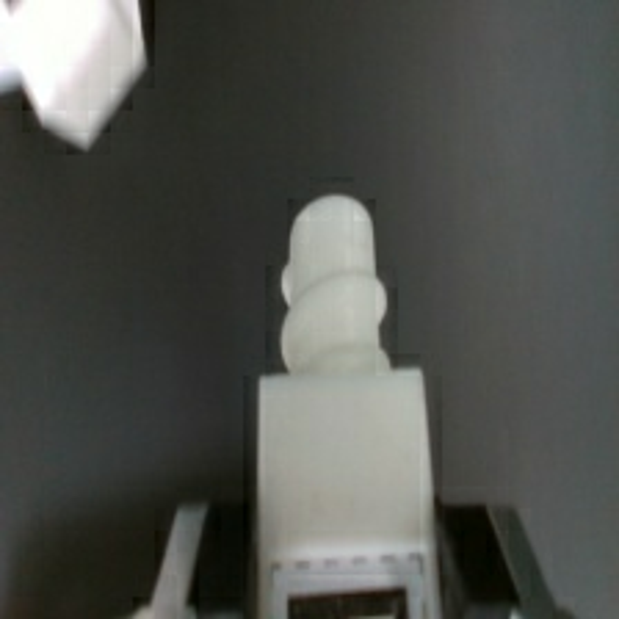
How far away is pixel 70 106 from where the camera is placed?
0.143 m

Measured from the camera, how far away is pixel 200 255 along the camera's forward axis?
0.550 feet

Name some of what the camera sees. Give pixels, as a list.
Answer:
- leg (346,457)

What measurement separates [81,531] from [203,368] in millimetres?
58

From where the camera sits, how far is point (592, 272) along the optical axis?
18.2 cm

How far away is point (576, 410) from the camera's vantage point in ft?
0.595

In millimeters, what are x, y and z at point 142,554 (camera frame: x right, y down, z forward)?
(-66, 54, 169)

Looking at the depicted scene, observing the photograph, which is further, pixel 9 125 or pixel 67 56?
pixel 9 125

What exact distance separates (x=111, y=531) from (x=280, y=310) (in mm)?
80

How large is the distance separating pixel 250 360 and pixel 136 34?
0.261ft

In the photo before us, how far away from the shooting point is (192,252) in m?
0.167

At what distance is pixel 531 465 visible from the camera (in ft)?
0.590

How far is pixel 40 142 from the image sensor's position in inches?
6.44

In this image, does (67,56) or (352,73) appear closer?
(67,56)

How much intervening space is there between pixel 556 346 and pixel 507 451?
0.032 meters

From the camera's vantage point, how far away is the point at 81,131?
0.153 m

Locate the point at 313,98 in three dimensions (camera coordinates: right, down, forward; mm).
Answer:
(0, -45, 170)
